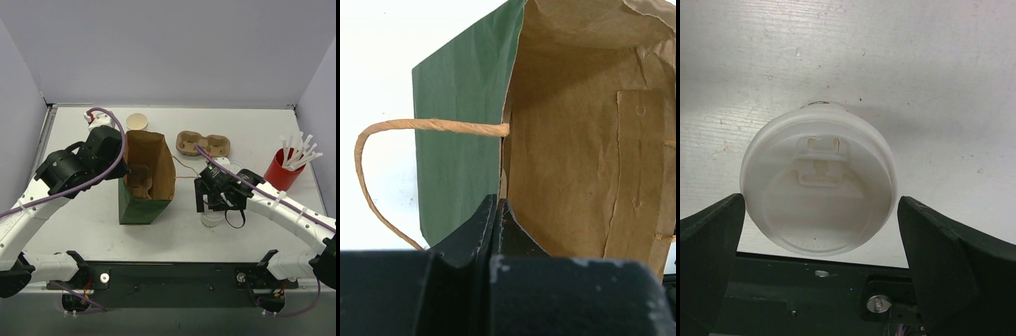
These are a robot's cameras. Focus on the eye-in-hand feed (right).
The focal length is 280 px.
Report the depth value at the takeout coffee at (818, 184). ~14.0 centimeters.
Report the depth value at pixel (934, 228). ~10.3 centimeters.
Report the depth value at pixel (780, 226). ~14.8 centimeters.
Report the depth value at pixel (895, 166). ~27.2 centimeters.
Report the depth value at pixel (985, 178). ~28.4 centimeters.
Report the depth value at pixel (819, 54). ~22.6 centimeters.
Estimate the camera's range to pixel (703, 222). ~9.7 centimeters.
